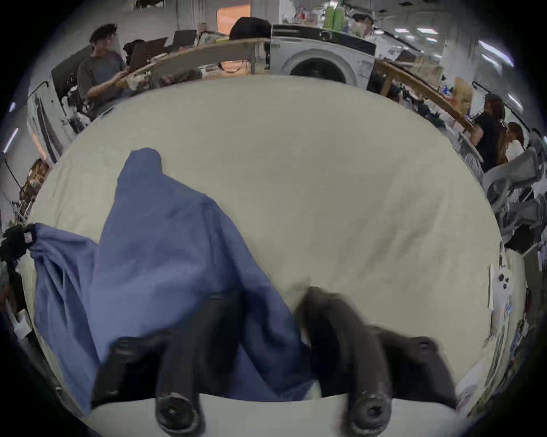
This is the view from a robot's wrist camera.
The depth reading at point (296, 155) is seventeen centimetres.
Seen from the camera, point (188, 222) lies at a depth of ten centimetres.
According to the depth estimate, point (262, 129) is twenty centimetres from the camera.
